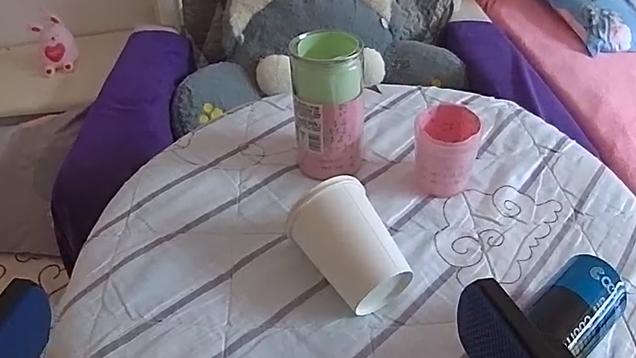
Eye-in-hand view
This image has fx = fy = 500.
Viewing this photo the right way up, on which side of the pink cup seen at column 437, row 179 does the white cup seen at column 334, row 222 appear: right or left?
left
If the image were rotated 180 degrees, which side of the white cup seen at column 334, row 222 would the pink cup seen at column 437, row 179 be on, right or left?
left
